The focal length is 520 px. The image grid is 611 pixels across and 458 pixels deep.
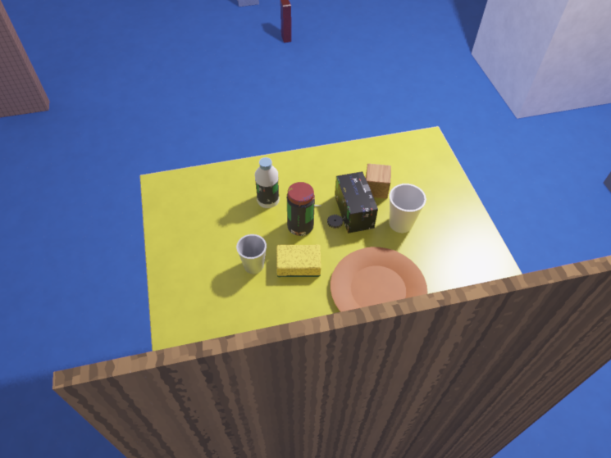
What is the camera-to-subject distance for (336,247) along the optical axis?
4.192ft

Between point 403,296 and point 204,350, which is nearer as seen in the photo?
point 204,350

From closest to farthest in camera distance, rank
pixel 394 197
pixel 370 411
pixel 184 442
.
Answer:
1. pixel 184 442
2. pixel 370 411
3. pixel 394 197

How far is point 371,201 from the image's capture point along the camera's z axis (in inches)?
49.78

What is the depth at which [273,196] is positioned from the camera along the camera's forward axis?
131.8cm

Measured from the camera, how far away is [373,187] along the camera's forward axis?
4.401ft

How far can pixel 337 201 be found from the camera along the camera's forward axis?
135.1 cm

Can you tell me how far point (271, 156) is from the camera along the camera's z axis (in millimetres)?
1461

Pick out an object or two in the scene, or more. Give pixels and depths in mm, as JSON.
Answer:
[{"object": "sponge", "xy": [298, 260], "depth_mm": 1205}, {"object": "gear", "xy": [335, 221], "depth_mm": 1313}, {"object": "bottle", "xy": [266, 183], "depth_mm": 1274}, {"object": "box", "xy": [355, 201], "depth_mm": 1262}]

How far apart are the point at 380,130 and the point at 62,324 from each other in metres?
1.706

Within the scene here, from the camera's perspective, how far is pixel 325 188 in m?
1.392

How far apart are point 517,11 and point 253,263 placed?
6.943ft

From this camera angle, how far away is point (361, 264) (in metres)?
1.239

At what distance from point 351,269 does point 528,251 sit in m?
1.294

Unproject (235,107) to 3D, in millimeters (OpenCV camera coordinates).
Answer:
(-367, -638, 2750)

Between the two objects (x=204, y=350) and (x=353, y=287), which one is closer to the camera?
(x=204, y=350)

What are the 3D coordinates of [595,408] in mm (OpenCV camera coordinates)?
(1010, 625, 1822)

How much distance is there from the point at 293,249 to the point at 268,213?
0.159 metres
